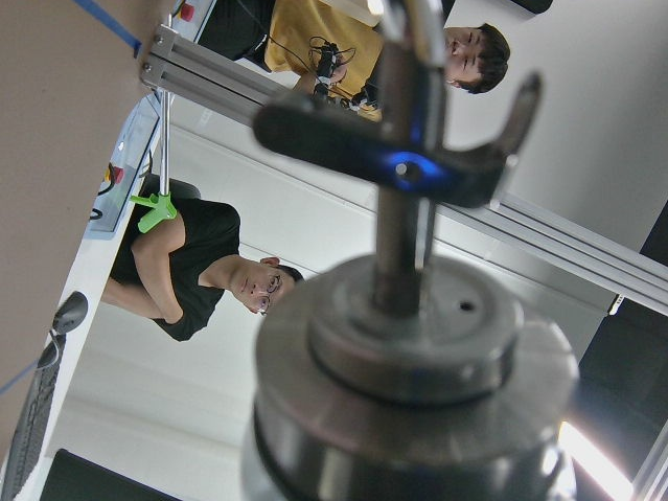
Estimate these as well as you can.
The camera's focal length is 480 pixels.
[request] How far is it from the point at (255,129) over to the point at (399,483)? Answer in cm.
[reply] 10.0
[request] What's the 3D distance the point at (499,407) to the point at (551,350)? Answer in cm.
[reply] 3.0
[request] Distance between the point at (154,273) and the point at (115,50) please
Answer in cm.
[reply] 101.9
